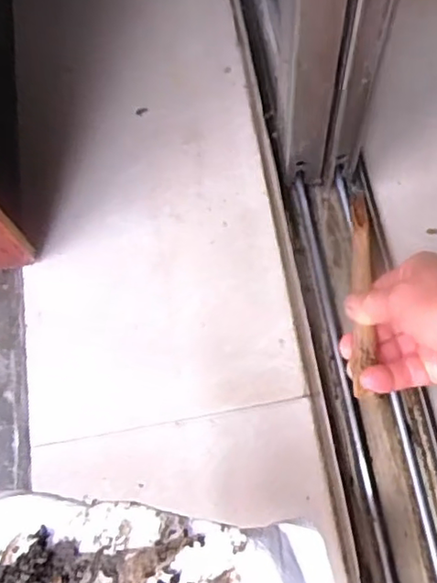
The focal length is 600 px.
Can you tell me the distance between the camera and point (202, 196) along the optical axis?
1.608 feet

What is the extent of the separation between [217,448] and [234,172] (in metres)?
0.22

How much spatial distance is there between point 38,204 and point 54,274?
65 mm

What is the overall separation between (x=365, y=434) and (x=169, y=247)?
20.5 cm

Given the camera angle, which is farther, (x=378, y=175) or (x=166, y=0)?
(x=166, y=0)

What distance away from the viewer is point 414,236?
0.46m

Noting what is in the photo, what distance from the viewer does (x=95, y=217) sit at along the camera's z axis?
0.49 m

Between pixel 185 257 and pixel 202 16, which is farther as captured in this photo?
pixel 202 16

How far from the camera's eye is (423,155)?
1.605ft

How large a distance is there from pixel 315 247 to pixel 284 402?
0.383ft

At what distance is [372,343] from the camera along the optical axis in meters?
0.35

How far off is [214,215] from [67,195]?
12.4 centimetres

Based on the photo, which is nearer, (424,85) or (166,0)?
(424,85)

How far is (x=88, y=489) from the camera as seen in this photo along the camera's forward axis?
0.41 metres

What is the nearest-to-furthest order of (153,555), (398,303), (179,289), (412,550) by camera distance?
(153,555), (398,303), (412,550), (179,289)

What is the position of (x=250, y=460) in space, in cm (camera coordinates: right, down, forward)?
(2.2, 11.6, 41.6)

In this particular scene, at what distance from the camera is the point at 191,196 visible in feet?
1.61

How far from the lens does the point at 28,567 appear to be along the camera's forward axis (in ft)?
0.59

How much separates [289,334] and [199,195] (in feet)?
0.45

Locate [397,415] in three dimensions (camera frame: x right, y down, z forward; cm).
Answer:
(11.8, 8.2, 39.4)

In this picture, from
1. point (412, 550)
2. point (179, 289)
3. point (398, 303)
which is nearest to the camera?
point (398, 303)

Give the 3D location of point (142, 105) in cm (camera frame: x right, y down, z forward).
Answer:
(-6.6, -16.1, 52.7)

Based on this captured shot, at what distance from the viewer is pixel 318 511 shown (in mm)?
397
